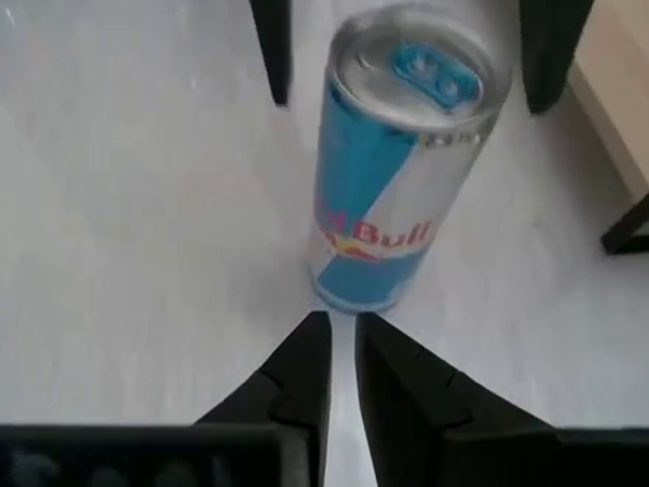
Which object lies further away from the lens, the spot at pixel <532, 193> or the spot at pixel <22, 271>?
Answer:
spot at pixel <532, 193>
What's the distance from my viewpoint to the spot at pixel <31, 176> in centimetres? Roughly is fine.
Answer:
27
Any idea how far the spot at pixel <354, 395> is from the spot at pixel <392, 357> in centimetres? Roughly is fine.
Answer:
15
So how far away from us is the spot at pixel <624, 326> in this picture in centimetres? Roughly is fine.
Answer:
24
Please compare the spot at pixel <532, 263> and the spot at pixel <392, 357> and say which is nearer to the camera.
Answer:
spot at pixel <392, 357>
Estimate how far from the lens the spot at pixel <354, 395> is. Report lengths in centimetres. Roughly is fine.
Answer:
22
